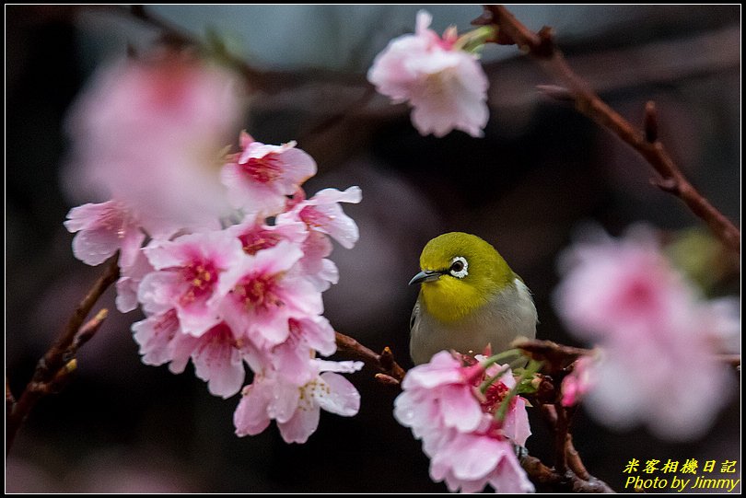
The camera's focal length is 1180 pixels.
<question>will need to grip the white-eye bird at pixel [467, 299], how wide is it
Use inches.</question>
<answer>1.9 in</answer>
